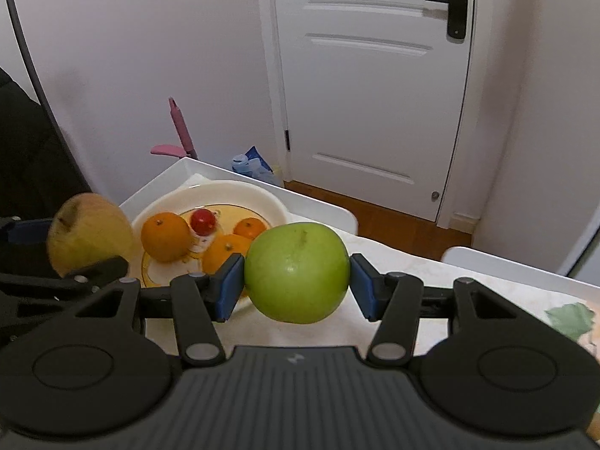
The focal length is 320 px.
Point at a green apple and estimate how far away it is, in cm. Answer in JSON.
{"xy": [297, 272], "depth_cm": 11.6}
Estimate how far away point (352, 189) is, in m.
1.486
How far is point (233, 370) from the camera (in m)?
0.051
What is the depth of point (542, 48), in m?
0.540
